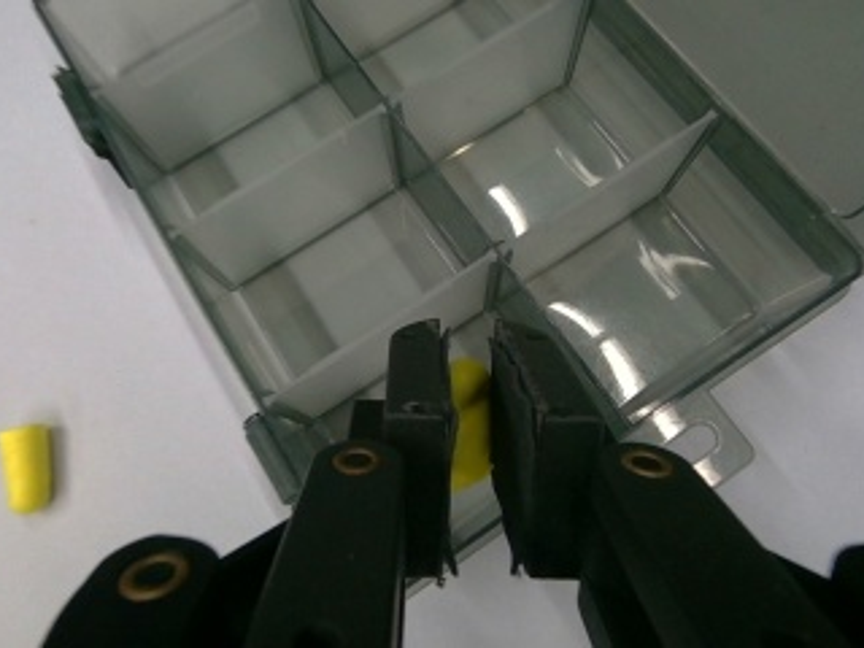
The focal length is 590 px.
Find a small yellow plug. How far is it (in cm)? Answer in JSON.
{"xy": [22, 441], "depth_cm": 16.6}
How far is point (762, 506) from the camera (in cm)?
15.5
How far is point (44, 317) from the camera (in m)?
0.19
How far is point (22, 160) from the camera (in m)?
0.20
